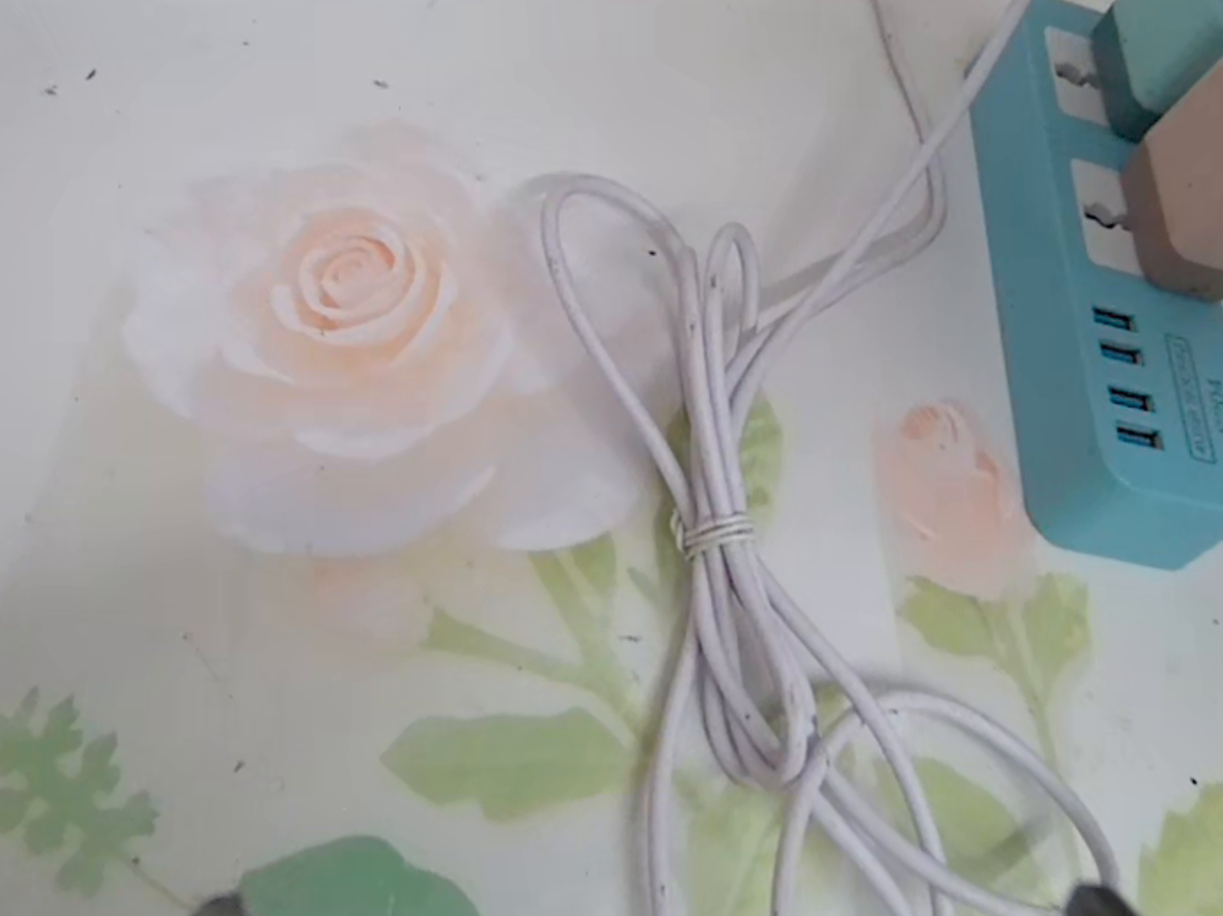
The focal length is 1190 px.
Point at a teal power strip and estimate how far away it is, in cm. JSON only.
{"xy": [1139, 449], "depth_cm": 28.9}
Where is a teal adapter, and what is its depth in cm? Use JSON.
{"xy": [1174, 23], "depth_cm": 32.7}
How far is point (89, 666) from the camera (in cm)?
21.7
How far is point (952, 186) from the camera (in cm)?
35.9
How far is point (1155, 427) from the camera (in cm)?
29.3
